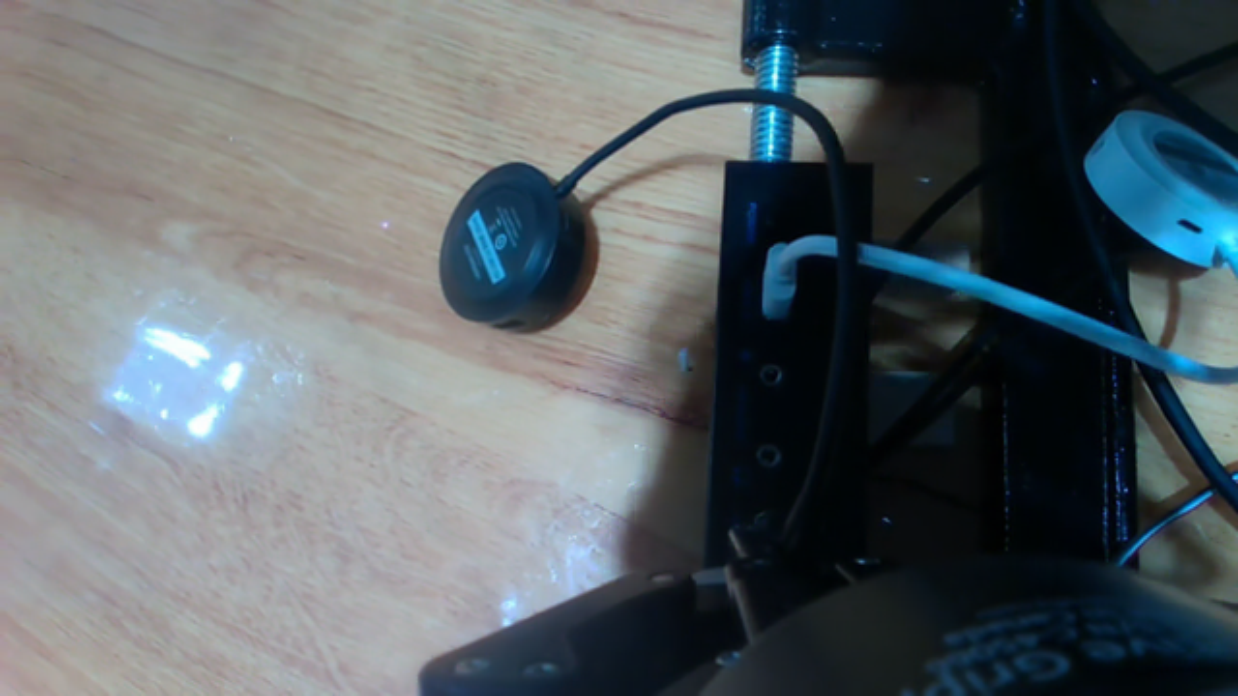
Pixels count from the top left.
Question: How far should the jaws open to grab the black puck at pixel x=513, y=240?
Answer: approximately 0.053 m

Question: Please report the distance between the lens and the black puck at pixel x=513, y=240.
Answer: approximately 0.308 m

